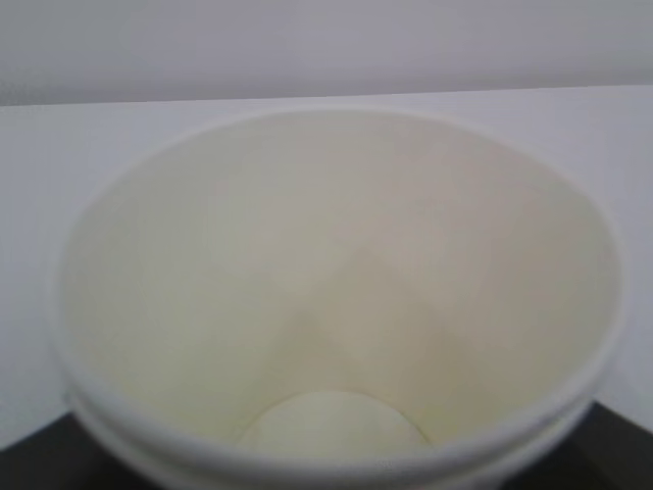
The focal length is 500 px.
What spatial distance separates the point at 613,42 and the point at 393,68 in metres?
0.14

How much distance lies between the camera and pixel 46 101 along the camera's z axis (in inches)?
12.57

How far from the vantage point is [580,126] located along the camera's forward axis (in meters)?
0.27

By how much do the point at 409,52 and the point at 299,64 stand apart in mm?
71

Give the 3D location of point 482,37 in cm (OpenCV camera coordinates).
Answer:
(9.8, -12.0, 31.8)

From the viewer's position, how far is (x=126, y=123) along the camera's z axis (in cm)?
28.0

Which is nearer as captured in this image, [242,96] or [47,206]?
[47,206]

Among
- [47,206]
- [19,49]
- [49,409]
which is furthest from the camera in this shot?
[19,49]

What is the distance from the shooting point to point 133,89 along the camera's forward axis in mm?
322

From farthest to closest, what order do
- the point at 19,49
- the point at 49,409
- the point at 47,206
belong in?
the point at 19,49, the point at 47,206, the point at 49,409

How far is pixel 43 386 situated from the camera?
141 millimetres

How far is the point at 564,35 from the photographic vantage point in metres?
0.32

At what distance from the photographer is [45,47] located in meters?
0.30

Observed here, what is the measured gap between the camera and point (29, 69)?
30.6cm

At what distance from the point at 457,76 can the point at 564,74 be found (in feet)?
0.24

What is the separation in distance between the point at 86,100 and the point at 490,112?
25.0 cm

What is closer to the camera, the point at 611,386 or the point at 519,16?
the point at 611,386

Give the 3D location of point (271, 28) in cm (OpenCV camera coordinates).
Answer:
(-3.3, -12.0, 30.4)

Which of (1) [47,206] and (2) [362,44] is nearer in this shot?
(1) [47,206]

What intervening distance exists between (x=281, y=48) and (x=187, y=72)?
0.06 meters

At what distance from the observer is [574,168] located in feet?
0.78

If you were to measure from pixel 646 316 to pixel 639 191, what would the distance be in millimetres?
81

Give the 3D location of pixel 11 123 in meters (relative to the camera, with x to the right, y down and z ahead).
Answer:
(-0.170, -0.057, 0.274)
